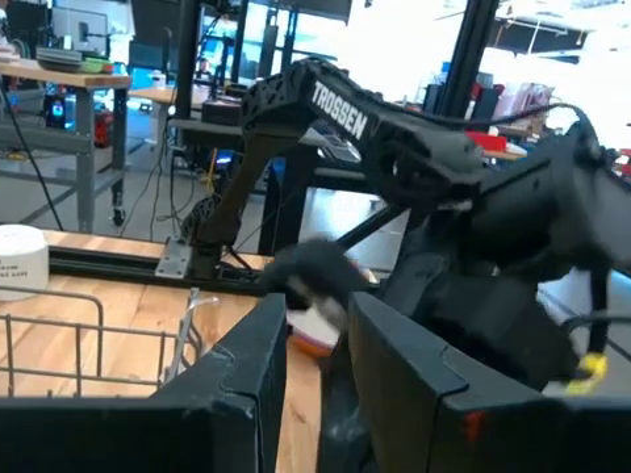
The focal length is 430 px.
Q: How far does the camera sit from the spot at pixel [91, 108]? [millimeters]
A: 2174 mm from the camera.
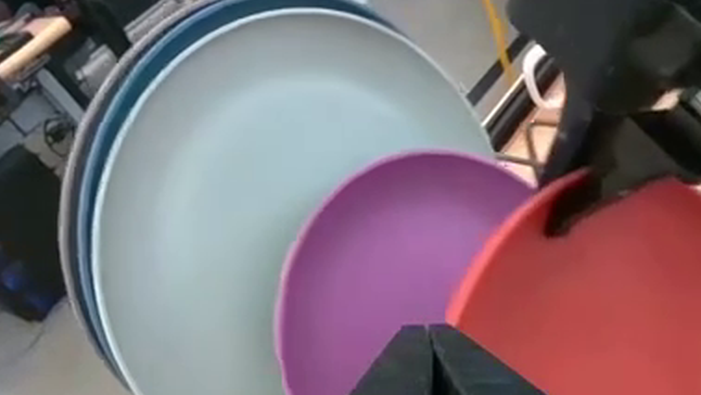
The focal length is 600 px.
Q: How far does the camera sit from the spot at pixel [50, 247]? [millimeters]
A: 2267 mm from the camera.
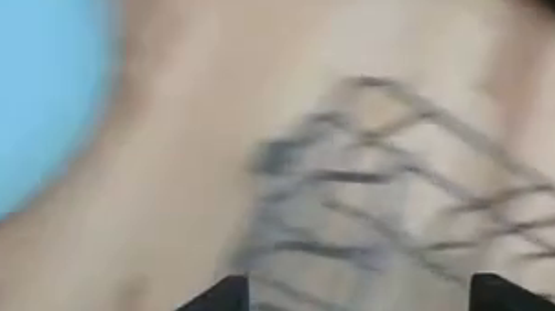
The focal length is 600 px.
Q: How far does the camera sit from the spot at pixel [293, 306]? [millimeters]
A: 381 mm from the camera.
